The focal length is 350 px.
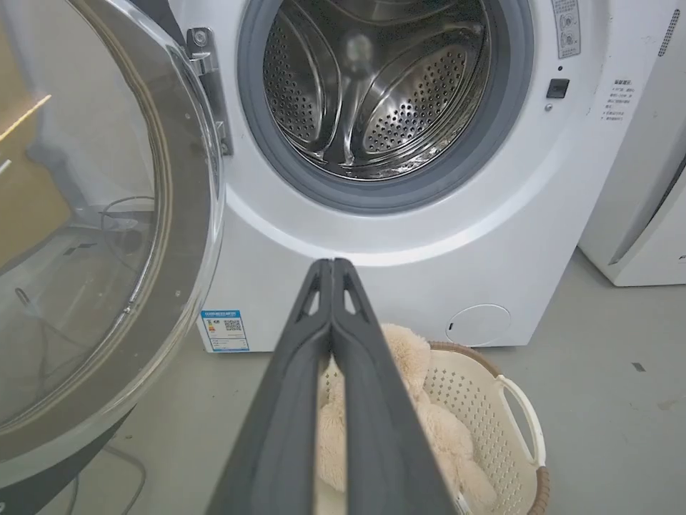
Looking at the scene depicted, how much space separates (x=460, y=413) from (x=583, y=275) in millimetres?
590

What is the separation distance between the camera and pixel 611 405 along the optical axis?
59.1cm

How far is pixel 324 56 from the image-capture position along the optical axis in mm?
688

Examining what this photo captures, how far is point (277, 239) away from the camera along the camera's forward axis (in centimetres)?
50.1

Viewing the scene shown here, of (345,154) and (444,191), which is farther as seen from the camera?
(345,154)

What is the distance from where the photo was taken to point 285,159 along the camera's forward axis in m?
0.45

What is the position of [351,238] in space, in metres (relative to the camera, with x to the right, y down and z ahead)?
(0.011, -0.028, 0.519)

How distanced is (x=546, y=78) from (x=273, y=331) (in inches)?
21.36

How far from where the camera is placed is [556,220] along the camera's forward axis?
19.30 inches

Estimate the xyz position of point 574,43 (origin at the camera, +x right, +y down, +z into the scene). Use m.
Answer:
(0.257, -0.238, 0.371)

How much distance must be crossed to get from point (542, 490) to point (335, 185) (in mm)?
422

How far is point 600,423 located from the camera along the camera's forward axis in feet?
1.86

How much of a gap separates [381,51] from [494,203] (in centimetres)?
39.8

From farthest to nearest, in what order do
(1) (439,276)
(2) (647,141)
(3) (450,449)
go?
(2) (647,141) > (1) (439,276) > (3) (450,449)

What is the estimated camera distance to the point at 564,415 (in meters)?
0.58

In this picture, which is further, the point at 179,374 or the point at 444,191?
the point at 179,374

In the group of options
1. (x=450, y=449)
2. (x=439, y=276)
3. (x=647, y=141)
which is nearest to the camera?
(x=450, y=449)

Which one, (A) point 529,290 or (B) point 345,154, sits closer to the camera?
(A) point 529,290

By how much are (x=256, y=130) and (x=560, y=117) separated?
1.240ft

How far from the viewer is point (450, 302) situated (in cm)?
58.1

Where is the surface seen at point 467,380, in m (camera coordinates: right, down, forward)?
(0.177, 0.178, 0.503)

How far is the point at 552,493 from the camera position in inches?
19.15

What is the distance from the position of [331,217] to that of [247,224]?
0.12 m
